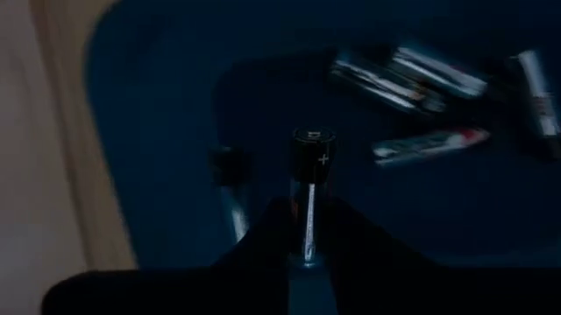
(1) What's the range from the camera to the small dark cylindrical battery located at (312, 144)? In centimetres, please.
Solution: Roughly 8.1 centimetres.
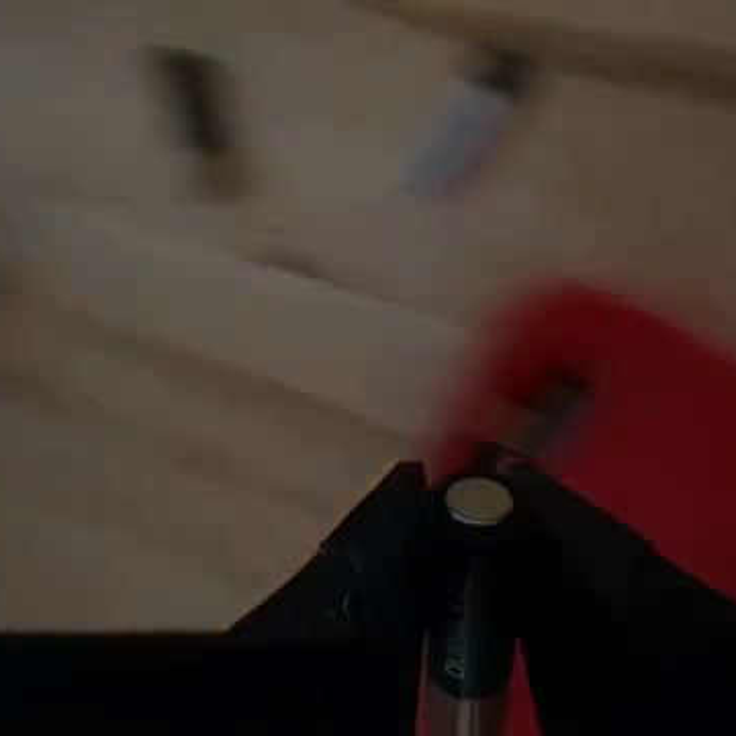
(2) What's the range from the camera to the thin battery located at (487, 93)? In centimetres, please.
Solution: Roughly 19.9 centimetres.
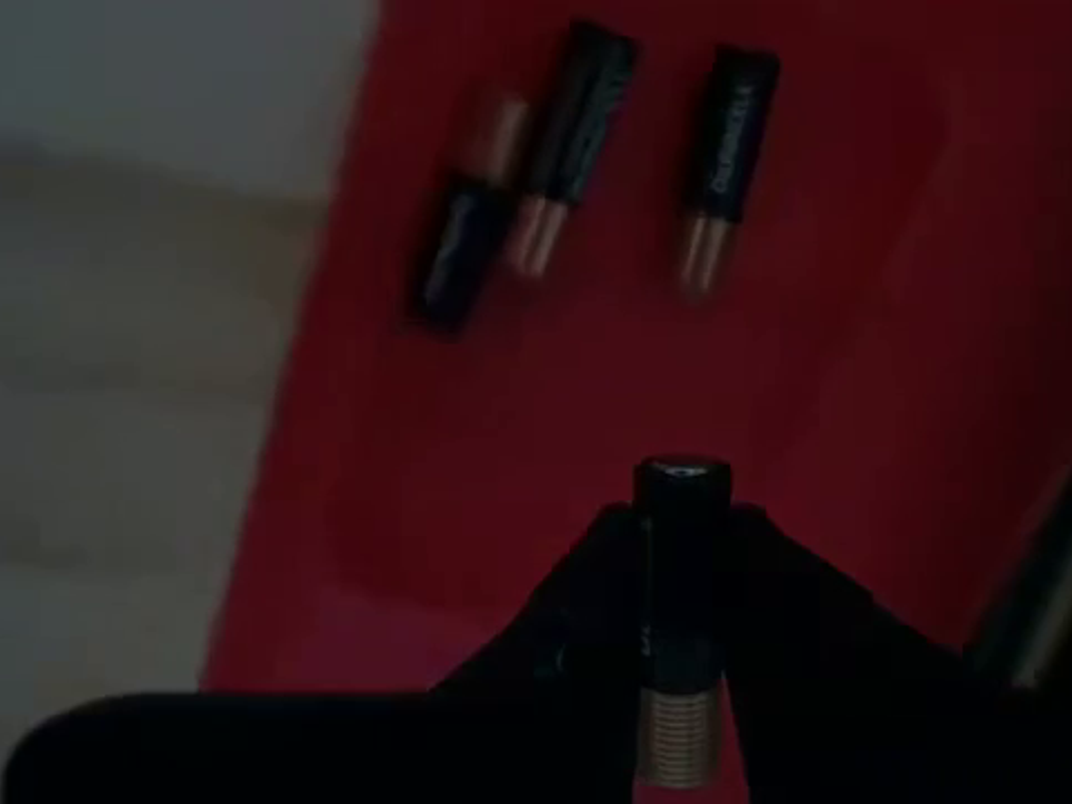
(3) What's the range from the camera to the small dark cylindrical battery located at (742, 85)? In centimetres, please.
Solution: Roughly 14.2 centimetres.
